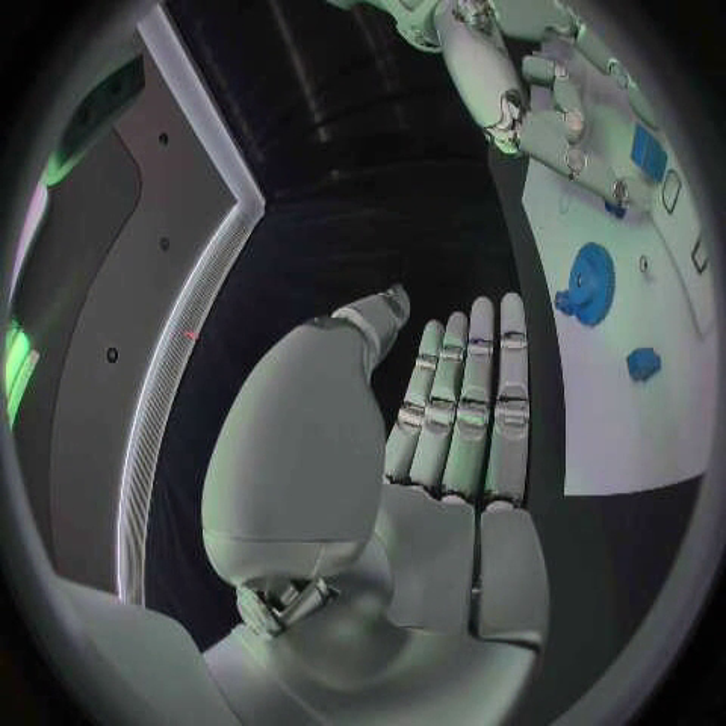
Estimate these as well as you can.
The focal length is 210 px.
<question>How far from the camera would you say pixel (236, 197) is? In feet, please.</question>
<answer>~4.6 ft</answer>
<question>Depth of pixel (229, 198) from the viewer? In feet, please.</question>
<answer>~4.4 ft</answer>
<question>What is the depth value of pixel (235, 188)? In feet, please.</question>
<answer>~4.4 ft</answer>
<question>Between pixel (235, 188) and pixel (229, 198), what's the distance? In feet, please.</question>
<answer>~0.3 ft</answer>
